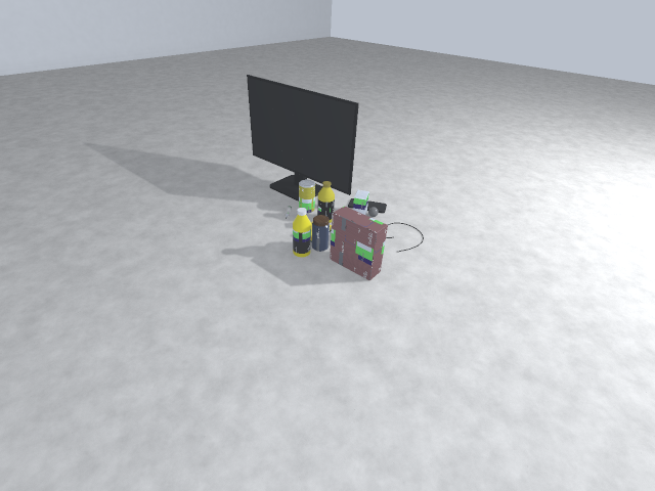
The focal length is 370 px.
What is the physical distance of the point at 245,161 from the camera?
1926 mm

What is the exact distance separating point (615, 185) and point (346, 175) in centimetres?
142.8

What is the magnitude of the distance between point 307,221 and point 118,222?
749 millimetres

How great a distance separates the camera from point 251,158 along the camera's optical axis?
77.21 inches

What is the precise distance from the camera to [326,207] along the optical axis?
142.8 centimetres

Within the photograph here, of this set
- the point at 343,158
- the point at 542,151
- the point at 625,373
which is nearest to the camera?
the point at 625,373

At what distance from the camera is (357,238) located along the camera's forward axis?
1156mm

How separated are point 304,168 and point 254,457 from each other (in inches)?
45.13

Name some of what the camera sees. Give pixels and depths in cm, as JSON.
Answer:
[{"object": "can", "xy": [307, 195], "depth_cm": 147.9}, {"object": "bottle", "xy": [301, 233], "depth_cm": 123.3}, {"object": "box", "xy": [357, 241], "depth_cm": 116.2}]

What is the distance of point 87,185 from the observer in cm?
164.0

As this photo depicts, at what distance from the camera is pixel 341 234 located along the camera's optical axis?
3.924 feet

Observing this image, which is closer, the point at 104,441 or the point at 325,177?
the point at 104,441

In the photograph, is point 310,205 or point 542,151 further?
point 542,151

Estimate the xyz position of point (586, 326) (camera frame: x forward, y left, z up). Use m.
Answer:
(1.081, -0.749, -0.235)

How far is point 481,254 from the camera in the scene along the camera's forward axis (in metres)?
1.350

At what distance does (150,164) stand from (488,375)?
172.6cm

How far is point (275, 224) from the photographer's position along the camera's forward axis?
1451 millimetres

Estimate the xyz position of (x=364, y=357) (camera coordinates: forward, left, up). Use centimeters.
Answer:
(96.0, -9.6, -28.7)
